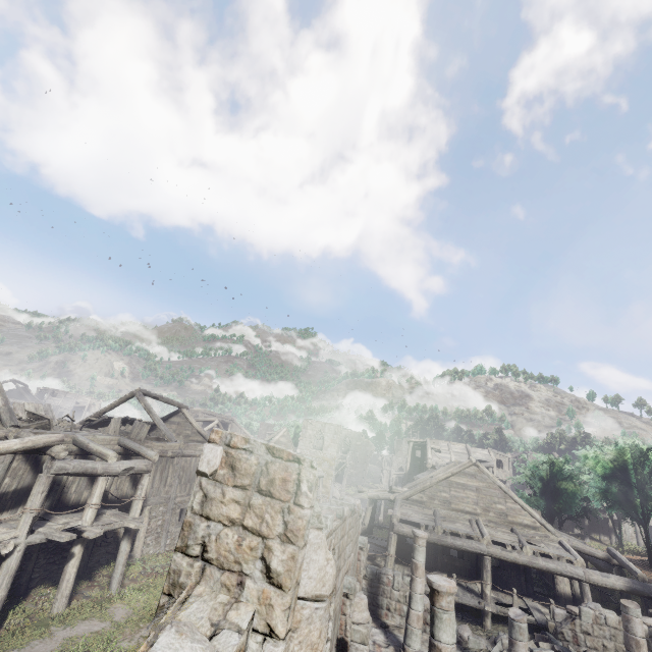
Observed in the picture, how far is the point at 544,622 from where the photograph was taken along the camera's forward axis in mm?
14367

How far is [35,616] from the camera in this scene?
36.2 ft

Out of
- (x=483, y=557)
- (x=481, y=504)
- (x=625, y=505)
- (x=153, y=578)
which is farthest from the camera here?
(x=625, y=505)

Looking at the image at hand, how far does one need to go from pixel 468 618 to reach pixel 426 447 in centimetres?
2397

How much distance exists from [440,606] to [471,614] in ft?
45.7

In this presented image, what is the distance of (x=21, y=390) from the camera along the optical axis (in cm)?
5528

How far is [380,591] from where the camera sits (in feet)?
47.6

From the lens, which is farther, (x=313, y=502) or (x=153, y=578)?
(x=153, y=578)

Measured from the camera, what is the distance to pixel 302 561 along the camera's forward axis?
327cm

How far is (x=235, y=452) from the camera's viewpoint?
3.60 m

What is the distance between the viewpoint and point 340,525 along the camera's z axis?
857cm

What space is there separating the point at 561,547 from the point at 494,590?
162 inches

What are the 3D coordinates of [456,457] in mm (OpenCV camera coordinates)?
(14820, 14935, 36906)

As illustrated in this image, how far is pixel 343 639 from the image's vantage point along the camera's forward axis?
958 cm

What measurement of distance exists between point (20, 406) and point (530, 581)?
2732 centimetres

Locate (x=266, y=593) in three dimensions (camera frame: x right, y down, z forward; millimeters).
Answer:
(-558, 2503, 3051)

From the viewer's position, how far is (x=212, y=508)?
342 cm

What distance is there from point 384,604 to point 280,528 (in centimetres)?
1536

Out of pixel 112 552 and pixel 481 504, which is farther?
pixel 481 504

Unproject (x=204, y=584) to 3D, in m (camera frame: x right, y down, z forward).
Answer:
(-1.18, 2.51, 3.16)

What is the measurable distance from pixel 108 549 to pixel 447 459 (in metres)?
32.0

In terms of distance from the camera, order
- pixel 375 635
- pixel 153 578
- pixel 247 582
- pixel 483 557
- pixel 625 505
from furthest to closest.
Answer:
1. pixel 625 505
2. pixel 483 557
3. pixel 153 578
4. pixel 375 635
5. pixel 247 582

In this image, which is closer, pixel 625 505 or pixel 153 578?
pixel 153 578
